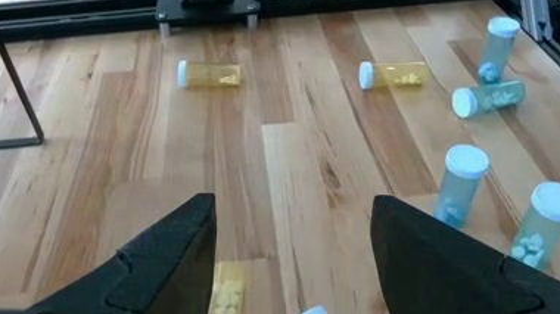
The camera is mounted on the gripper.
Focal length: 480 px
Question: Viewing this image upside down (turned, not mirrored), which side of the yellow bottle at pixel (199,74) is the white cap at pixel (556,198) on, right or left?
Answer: Left

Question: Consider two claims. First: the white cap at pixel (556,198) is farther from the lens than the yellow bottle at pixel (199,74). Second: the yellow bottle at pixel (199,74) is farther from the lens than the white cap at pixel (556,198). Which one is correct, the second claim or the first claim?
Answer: The second claim

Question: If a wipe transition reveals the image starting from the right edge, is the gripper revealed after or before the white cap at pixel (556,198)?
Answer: After

